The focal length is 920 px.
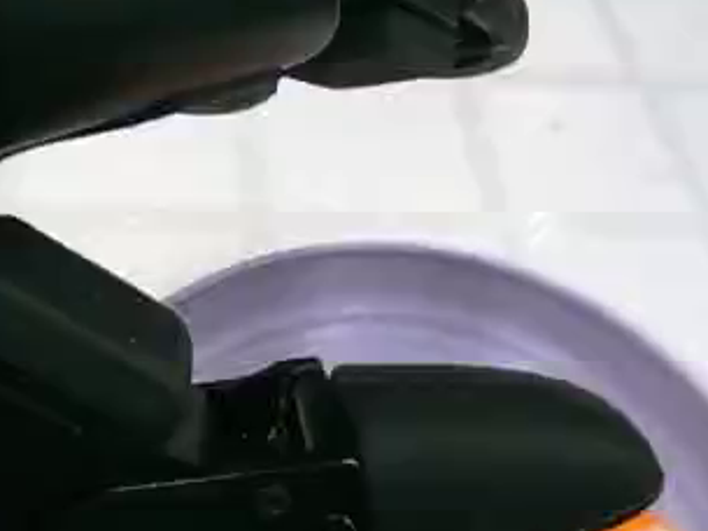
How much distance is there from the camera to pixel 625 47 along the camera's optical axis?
0.444m

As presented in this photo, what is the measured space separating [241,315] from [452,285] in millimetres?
67

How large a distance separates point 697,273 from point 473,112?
0.114 metres

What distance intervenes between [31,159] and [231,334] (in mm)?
122

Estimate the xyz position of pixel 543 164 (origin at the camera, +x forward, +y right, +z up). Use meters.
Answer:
(0.374, 0.077, 0.041)

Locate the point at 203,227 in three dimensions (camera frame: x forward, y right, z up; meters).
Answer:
(0.325, -0.053, 0.013)

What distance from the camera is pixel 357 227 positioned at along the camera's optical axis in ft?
1.100

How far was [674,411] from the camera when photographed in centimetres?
27.0

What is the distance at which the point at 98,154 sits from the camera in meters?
0.343

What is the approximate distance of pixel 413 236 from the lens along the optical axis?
1.100ft

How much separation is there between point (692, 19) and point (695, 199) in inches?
5.66

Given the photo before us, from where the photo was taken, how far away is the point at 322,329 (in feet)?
0.916

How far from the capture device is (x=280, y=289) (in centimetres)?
27.5

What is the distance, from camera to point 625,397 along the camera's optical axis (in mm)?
277

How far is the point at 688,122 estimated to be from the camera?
1.338 ft

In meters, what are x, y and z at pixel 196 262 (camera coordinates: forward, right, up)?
(0.313, -0.053, 0.001)
